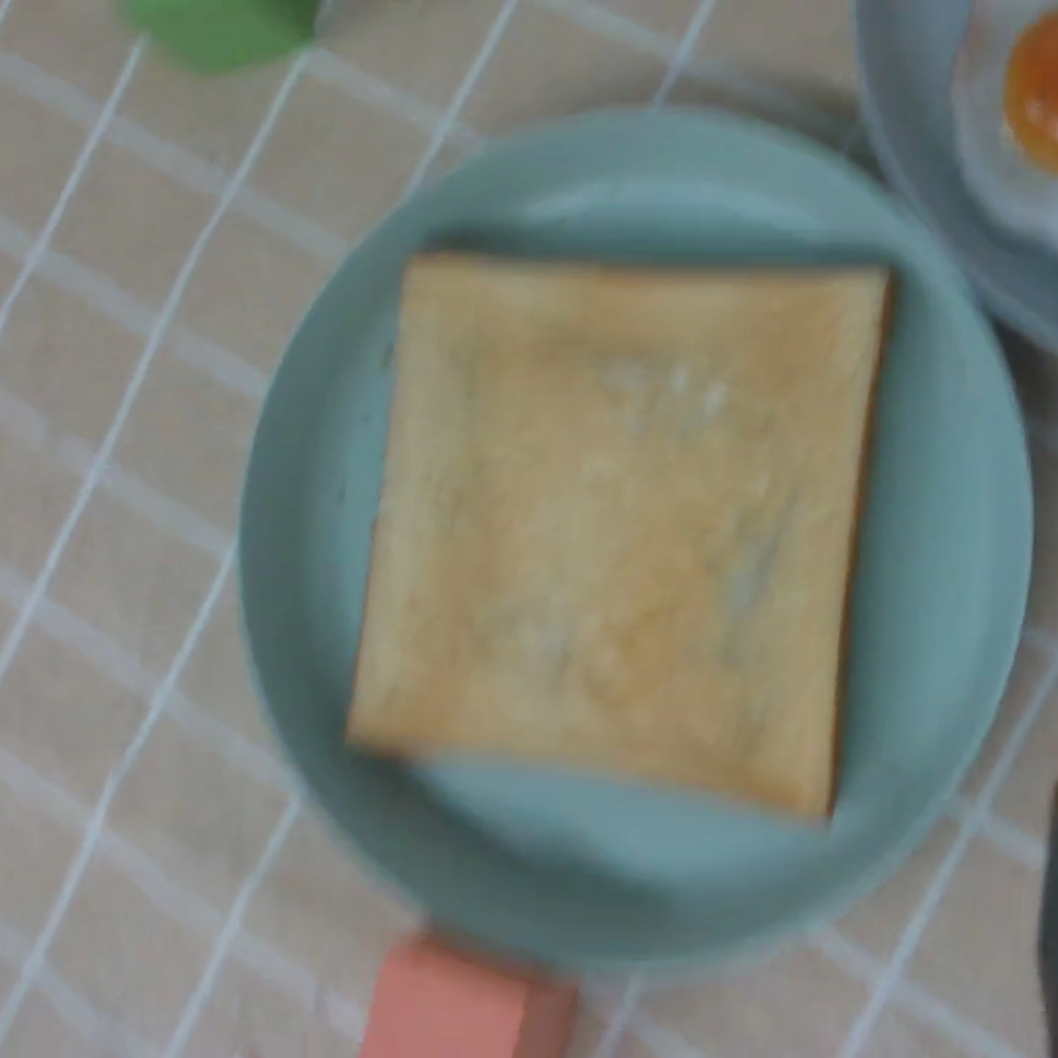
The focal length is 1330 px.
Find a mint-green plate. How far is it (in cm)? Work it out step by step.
Location: (588, 872)
Opposite edges: (621, 113), (651, 967)
Size in the image = sqrt((651 - 621)^2 + (967 - 113)^2) = 855 px
True size: about 19.2 cm
Distance from the camera = focal length * true size / size in the image = 1330 * 19.2 / 855 = 29.9 cm
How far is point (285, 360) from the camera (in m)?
0.33
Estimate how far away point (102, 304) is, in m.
0.36
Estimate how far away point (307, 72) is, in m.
0.35
